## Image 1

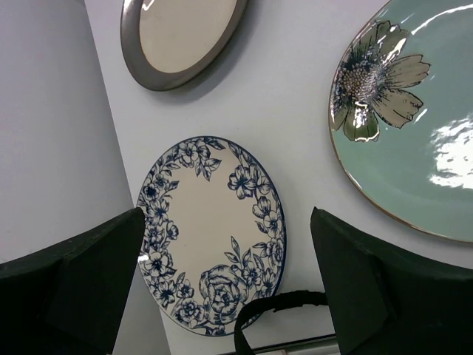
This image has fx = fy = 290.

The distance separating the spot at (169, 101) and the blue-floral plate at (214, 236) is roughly nineteen centimetres.
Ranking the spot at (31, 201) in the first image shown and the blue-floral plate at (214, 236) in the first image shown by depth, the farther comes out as the spot at (31, 201) in the first image shown.
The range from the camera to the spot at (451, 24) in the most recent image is twenty-two centimetres.
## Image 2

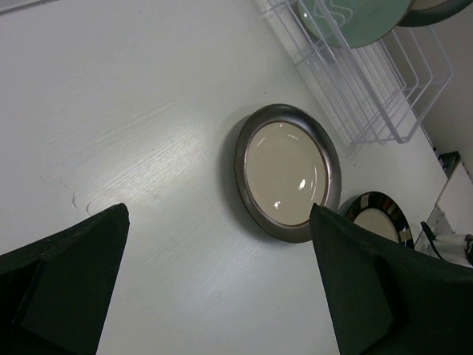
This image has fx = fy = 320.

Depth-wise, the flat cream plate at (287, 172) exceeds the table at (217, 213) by seven centimetres.
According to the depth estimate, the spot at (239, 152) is forty-five centimetres from the camera.
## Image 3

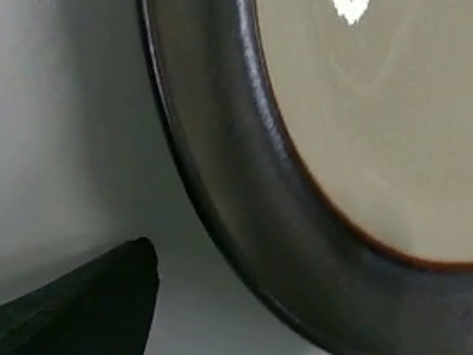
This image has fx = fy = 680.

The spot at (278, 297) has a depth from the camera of fourteen centimetres.
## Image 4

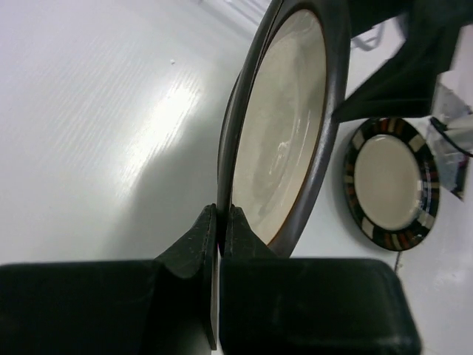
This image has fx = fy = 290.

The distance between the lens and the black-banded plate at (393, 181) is forty-nine centimetres.
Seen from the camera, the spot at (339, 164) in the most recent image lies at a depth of forty-five centimetres.
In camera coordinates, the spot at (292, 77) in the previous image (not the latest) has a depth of fifteen centimetres.
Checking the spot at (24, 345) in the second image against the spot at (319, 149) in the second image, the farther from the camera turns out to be the spot at (319, 149) in the second image.
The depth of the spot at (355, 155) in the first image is twenty-four centimetres.
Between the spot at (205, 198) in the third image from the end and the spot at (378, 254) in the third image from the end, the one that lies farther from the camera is the spot at (205, 198) in the third image from the end.
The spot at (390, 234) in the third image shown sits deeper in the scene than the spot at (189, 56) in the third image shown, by five centimetres.
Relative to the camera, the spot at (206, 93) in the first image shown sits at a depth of thirty-five centimetres.
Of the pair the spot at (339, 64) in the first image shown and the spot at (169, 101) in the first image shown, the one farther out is the spot at (169, 101) in the first image shown.
